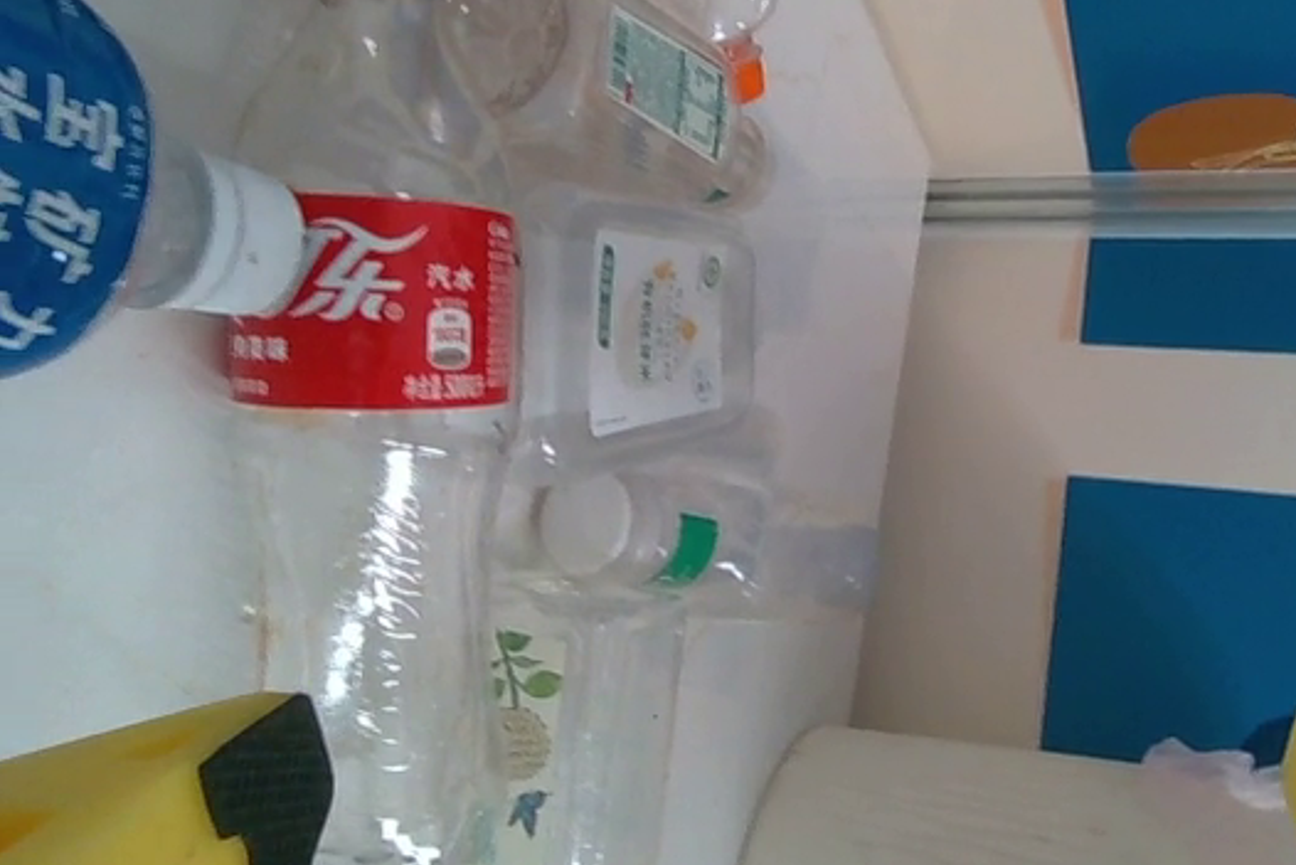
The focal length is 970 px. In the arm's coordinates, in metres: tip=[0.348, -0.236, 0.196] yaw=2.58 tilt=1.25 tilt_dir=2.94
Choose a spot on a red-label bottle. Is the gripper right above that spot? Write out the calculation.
Red-label bottle: pixel (370, 430)
Where the gripper would land: left of the image
Error right in the image ~ 0.077 m
Error up in the image ~ 0.012 m
Image right, in the arm's axes = (cos(yaw), sin(yaw)) = (cos(2.58), sin(2.58)) = (-0.846, 0.533)
Image up, in the arm's axes = (-sin(yaw), cos(yaw)) = (-0.533, -0.846)
Move = error right * image right + error up * image up = 0.077 * (-0.846, 0.533) + 0.012 * (-0.533, -0.846) = (-0.072, 0.031) m
Target = tip + move = (0.348, -0.236) + (-0.072, 0.031) = (0.276, -0.205) m
Distance to move = sqrt((-0.072)**2 + 0.031**2) = 0.078 m
Lined up (within 0.02 m)? 0.078 >= 0.02, so no
